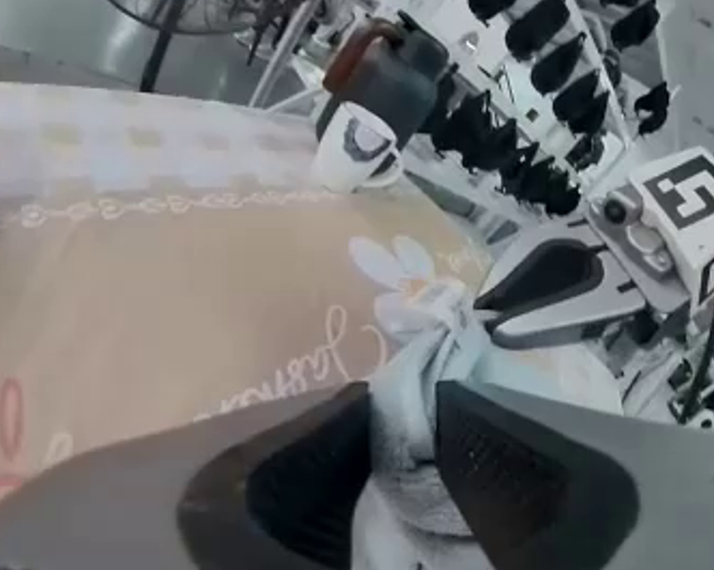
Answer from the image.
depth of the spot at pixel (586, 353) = 18.9 inches
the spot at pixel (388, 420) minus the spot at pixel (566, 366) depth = -11.8 inches
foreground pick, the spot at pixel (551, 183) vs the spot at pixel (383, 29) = The spot at pixel (383, 29)
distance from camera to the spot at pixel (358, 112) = 14.0 inches
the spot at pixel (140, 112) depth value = 10.6 inches
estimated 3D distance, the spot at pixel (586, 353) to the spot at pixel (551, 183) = 53.8 inches
